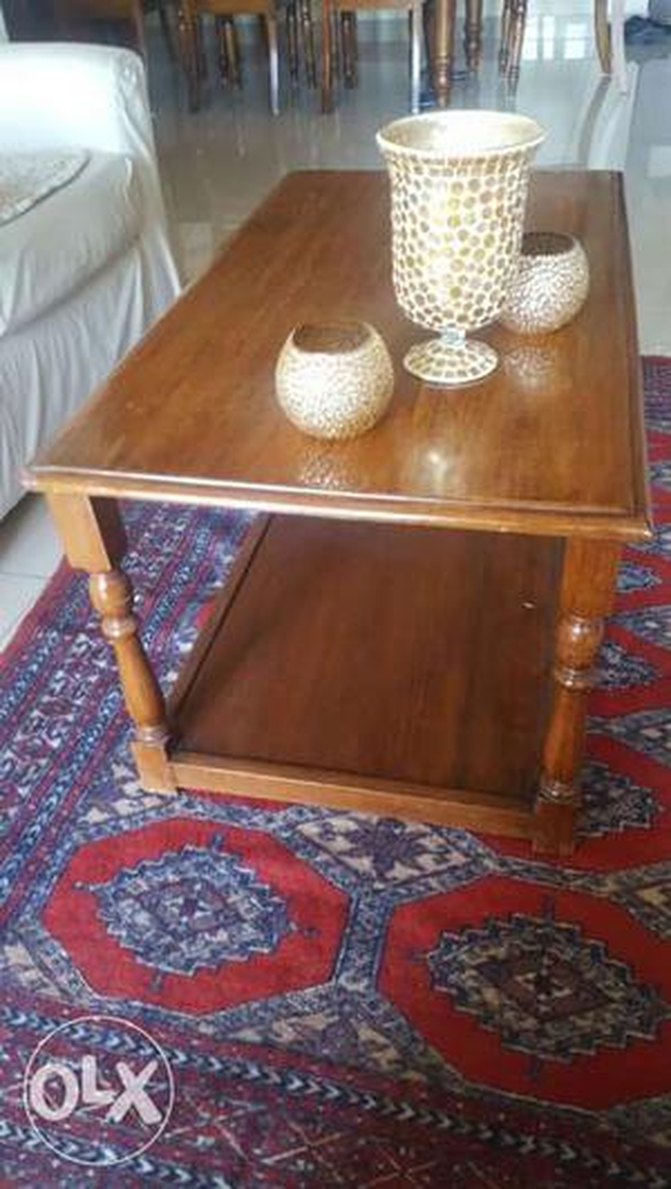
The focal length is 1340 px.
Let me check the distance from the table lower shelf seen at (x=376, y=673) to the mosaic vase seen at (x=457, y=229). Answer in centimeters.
57.9 centimeters.

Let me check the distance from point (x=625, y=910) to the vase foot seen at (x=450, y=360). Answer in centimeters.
60.9 centimeters.

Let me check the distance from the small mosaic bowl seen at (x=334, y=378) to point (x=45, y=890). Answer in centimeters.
66.6 centimeters.

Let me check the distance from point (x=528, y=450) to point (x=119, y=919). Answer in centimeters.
66.9 centimeters.

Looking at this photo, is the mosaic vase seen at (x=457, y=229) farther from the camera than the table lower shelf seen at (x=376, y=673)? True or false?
False.

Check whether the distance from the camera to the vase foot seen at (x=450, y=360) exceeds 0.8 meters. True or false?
True.

